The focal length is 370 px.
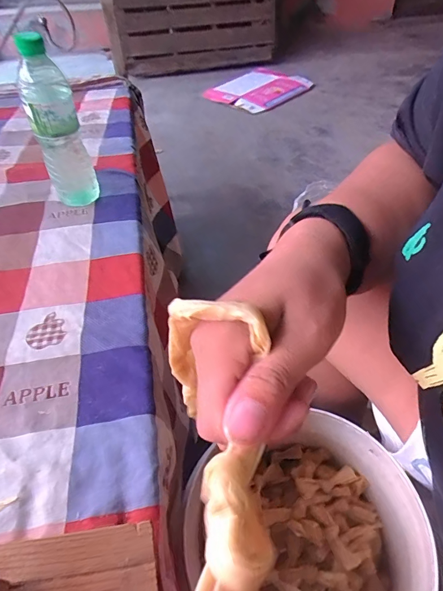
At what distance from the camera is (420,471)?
38.9 centimetres

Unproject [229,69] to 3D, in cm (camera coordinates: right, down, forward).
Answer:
(4.1, -122.7, 203.6)

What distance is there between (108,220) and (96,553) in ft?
1.365

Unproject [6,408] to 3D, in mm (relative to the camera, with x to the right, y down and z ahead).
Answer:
(-200, 105, 349)

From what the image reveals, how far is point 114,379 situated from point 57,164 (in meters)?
0.327

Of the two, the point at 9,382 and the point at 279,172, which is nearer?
the point at 9,382

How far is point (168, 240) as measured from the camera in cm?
106.1

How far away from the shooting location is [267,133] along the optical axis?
1598 mm

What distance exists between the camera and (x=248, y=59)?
6.731 ft

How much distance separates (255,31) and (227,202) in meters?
1.461

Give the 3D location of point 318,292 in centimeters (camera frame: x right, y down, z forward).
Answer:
(4.7, -0.2, 18.1)

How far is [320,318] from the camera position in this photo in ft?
0.567

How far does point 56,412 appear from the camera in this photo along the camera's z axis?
0.345 m

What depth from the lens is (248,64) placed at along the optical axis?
6.737ft

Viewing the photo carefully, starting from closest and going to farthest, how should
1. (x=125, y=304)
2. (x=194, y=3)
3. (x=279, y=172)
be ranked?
(x=125, y=304) < (x=279, y=172) < (x=194, y=3)

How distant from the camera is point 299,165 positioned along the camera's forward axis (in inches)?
56.49

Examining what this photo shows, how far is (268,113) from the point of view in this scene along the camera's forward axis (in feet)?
5.647

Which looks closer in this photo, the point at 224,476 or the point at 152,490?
the point at 224,476

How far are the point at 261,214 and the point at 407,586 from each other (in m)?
0.951

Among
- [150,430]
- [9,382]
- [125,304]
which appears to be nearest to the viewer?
[150,430]

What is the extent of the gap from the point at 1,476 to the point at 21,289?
22.2 cm

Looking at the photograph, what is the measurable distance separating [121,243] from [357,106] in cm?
161.5

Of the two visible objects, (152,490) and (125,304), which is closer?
(152,490)
